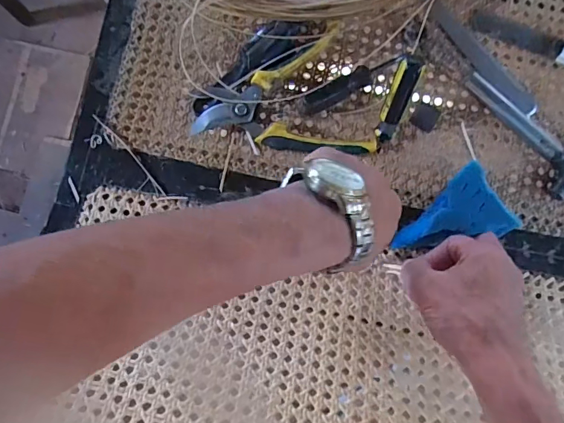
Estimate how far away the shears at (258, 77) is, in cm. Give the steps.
Opposite edges: (194, 93), (376, 148)
Physical span across the view ≈ 20.1 cm
Apparent span = √((376 − 194)² + (148 − 93)²) = 190 px
Focal length ≈ 430 px
Depth = focal length × physical span / apparent span = 430 × 20.1 / 190 = 45.5 cm
